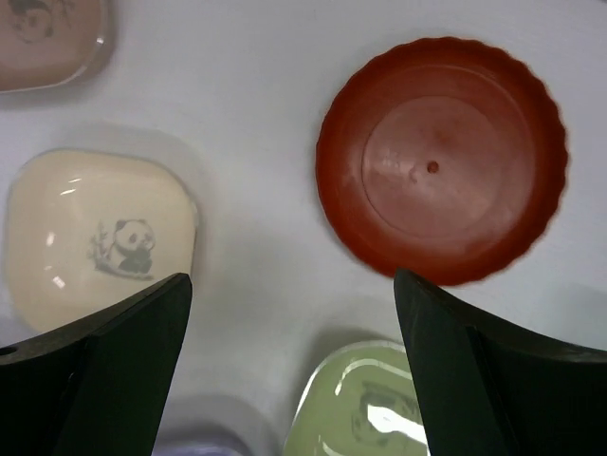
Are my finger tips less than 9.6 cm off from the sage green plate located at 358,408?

No.

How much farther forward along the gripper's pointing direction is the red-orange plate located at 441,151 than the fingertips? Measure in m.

Around 0.142 m forward.

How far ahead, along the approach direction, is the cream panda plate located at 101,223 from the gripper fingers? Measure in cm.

Roughly 11.7 cm ahead of the tips.

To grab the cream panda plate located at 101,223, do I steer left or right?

Left for the cream panda plate located at 101,223.

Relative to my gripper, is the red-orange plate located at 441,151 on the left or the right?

Should be right.

